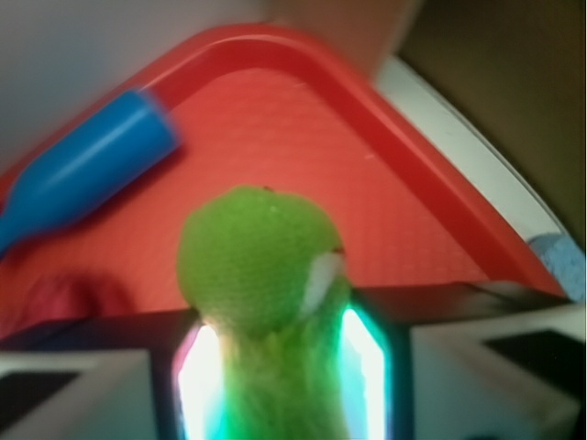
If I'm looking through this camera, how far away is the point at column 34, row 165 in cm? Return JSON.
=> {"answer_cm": 12.2}
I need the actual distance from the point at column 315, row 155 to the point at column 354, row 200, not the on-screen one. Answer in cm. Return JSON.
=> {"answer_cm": 3.0}
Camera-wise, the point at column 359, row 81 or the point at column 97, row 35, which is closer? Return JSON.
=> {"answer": "point at column 97, row 35"}
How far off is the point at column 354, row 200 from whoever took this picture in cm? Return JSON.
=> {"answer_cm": 14.8}
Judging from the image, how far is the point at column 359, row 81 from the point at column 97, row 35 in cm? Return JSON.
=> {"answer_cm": 11.7}
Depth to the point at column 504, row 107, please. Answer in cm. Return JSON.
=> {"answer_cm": 14.5}
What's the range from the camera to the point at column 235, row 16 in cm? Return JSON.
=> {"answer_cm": 15.2}
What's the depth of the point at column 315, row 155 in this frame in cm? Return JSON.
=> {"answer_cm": 15.2}
